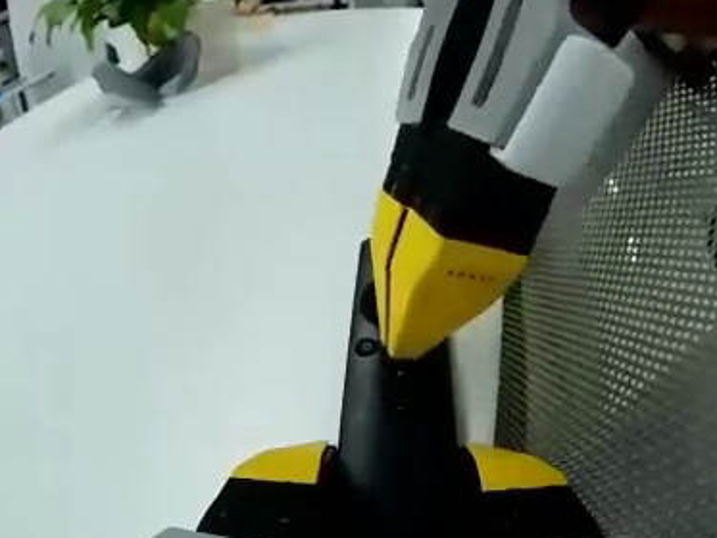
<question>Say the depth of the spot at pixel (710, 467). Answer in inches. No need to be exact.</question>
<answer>About 3 in</answer>
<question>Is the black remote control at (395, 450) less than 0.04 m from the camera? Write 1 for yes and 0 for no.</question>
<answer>0</answer>
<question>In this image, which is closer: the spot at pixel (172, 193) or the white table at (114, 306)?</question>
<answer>The white table at (114, 306)</answer>
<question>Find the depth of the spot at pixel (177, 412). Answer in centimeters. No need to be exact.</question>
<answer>About 14 cm</answer>
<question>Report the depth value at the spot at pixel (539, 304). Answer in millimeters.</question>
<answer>About 183 mm</answer>
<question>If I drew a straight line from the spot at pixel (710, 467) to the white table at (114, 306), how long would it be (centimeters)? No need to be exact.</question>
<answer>About 27 cm</answer>
